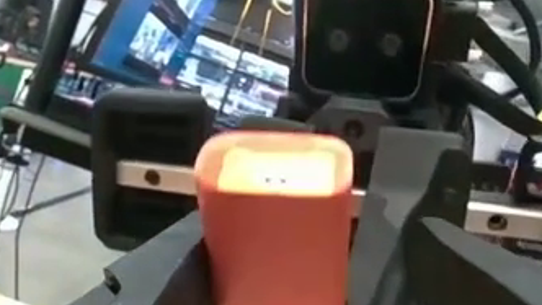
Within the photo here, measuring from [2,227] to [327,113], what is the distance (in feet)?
10.395

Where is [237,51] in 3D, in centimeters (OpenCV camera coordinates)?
(-30.6, -92.7, 485.0)

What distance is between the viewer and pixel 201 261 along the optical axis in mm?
92

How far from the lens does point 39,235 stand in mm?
3002

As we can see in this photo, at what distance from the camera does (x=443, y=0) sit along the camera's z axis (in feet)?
0.588

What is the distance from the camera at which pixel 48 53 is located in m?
1.050

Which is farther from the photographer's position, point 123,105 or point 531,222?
point 123,105

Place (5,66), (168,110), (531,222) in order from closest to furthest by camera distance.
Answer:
(531,222) → (168,110) → (5,66)

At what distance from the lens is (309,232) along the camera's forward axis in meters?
0.086

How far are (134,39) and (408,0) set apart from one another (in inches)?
38.72

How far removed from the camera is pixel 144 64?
1.217m

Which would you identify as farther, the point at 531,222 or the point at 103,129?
the point at 103,129

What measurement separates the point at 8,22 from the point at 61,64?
404.9cm

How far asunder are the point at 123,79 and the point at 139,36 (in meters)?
0.098

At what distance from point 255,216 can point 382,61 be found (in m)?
0.114

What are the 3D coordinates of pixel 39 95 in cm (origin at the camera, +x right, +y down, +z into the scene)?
(-45.9, -11.4, 104.8)

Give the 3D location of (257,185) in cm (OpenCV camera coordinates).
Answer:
(-0.2, 0.5, 8.3)

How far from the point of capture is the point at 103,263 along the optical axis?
296.8cm

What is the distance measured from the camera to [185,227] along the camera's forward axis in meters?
0.098

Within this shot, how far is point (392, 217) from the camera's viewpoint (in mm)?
137

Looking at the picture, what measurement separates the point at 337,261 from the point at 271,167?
20 millimetres

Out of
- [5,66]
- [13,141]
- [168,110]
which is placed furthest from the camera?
[5,66]

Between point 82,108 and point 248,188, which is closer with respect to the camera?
point 248,188
